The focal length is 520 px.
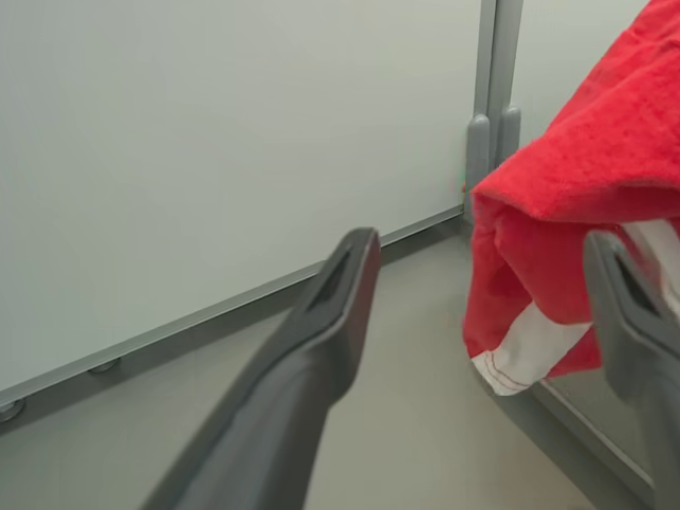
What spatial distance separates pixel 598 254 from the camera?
3.60 inches

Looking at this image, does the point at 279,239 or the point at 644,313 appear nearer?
the point at 644,313

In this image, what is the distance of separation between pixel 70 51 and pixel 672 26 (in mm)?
497

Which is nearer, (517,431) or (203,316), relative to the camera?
(517,431)

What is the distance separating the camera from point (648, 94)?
12.4 centimetres

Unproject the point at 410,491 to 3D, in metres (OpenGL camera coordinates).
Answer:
(0.078, -0.256, -0.569)

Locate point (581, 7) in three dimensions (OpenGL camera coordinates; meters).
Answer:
(0.389, 0.408, -0.751)

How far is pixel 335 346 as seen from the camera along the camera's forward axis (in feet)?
0.267

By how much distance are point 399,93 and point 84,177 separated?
1.209 feet

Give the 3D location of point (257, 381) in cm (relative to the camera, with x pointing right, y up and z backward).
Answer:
(-1.1, -1.7, -7.6)

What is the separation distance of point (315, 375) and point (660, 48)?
5.12 inches

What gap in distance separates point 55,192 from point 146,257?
0.386ft

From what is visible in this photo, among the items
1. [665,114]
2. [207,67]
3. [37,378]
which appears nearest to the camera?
[665,114]

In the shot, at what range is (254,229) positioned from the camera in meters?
0.681

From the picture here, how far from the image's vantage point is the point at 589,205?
0.132m

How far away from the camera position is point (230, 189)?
2.082 ft

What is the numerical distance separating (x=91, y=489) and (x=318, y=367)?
642 millimetres

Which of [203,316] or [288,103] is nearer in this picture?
[288,103]

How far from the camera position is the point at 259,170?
2.098 ft

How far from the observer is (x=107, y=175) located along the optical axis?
561mm

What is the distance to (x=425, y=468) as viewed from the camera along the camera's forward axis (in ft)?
1.924

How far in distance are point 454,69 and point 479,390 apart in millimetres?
445

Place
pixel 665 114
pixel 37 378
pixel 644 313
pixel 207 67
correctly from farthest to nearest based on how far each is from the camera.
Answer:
pixel 37 378 → pixel 207 67 → pixel 665 114 → pixel 644 313
